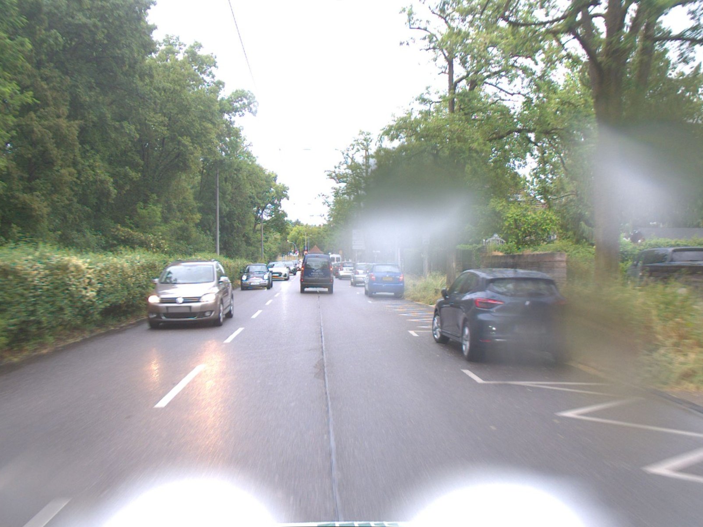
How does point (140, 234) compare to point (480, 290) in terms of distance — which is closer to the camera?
point (480, 290)

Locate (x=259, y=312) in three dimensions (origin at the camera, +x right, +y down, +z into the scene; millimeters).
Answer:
(-2849, 1418, 21769)

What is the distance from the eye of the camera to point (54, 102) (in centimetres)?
3138

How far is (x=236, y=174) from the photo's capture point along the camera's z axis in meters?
78.2

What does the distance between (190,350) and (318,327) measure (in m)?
4.77

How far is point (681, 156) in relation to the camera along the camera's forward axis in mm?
41654

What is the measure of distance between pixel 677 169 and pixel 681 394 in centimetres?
3599

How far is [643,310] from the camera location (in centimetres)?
1019

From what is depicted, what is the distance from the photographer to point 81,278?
1426cm

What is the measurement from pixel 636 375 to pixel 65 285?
10121mm

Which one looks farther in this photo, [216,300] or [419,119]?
[419,119]

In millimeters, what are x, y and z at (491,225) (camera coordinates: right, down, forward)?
(8382, -2165, 42695)

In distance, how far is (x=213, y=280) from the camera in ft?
58.5

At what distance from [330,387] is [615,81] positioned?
8104mm

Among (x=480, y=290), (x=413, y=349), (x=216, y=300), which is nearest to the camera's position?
(x=480, y=290)

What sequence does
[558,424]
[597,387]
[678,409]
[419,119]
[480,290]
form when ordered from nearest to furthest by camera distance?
1. [558,424]
2. [678,409]
3. [597,387]
4. [480,290]
5. [419,119]

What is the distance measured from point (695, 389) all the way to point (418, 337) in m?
6.60

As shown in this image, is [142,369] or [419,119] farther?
[419,119]

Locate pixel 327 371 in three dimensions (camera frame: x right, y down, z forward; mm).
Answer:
(-337, 1459, 10087)

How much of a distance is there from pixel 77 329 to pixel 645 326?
38.4 feet

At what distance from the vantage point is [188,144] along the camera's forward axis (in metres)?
49.0

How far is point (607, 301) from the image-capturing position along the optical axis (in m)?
10.6

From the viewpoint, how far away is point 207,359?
11113mm
